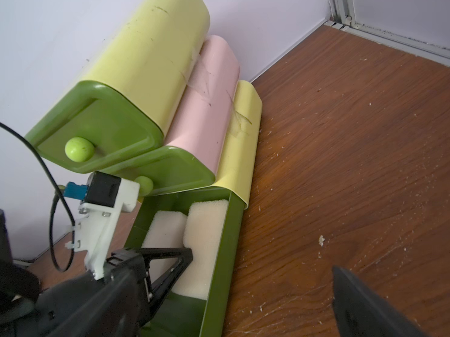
Is the sponge at x=207, y=214 less than 20 inches from where the fingers end? True or false?
Answer: True.
